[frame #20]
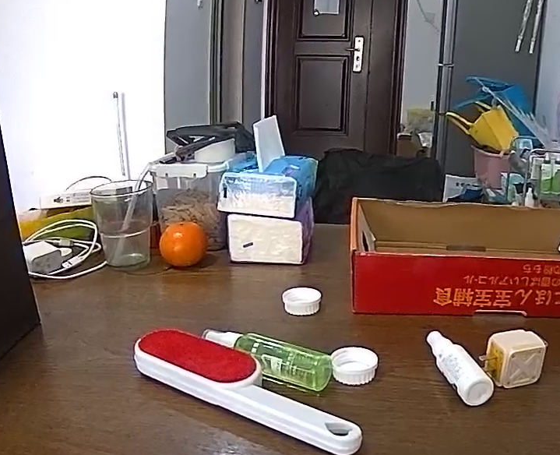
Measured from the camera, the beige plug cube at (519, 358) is 45.6 cm away.
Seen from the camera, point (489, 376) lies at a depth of 47.8 cm.
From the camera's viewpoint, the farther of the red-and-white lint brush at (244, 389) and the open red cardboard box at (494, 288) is the open red cardboard box.
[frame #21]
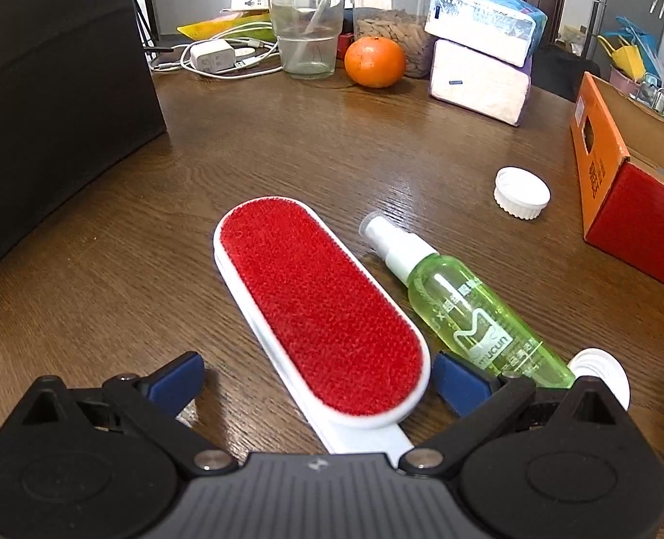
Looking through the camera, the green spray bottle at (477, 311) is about 13.9 cm away.
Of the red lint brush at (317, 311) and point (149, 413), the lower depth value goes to point (149, 413).
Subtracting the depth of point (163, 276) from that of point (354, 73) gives 14.7 cm.
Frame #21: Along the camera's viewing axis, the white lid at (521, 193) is 21.7 cm out.
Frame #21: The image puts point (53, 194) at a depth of 22.1 cm.
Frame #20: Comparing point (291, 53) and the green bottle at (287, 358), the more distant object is point (291, 53).
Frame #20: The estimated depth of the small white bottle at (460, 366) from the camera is 45.9 cm.
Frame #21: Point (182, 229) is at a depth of 21.2 cm.
